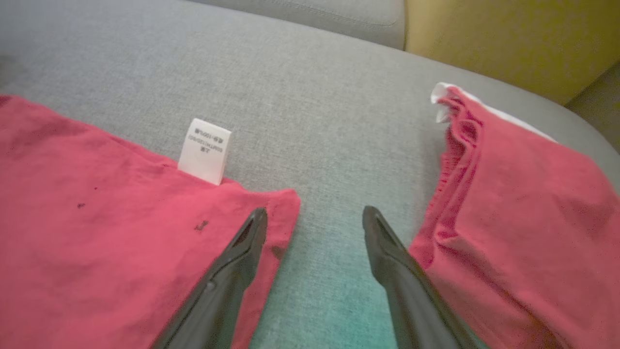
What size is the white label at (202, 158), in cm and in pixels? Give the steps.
True span: about 3.1 cm
Edges: (197, 177), (213, 124)
Span in pixels = sqrt((213 - 197)^2 + (177 - 124)^2) = 55 px
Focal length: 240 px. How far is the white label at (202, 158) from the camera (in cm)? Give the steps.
Distance = focal length * true span / span in pixels = 240 * 3.1 / 55 = 13.5 cm
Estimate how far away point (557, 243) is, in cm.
11.3
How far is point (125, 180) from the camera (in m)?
0.13
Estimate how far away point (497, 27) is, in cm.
34.2
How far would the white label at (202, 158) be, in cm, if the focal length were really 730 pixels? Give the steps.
Distance = focal length * true span / span in pixels = 730 * 3.1 / 55 = 41.1 cm
